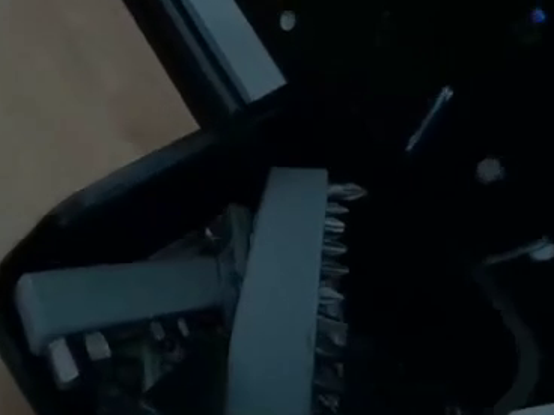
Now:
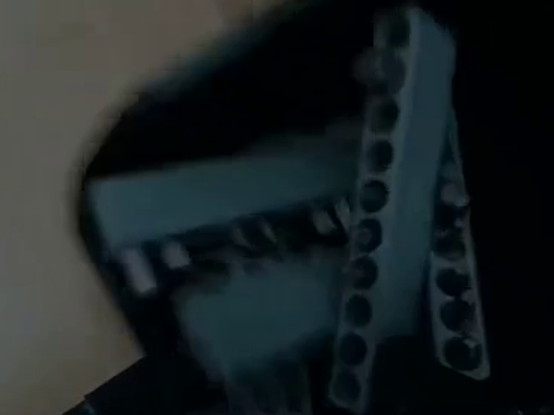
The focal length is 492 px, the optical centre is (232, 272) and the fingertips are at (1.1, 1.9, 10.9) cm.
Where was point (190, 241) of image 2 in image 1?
[110, 335]
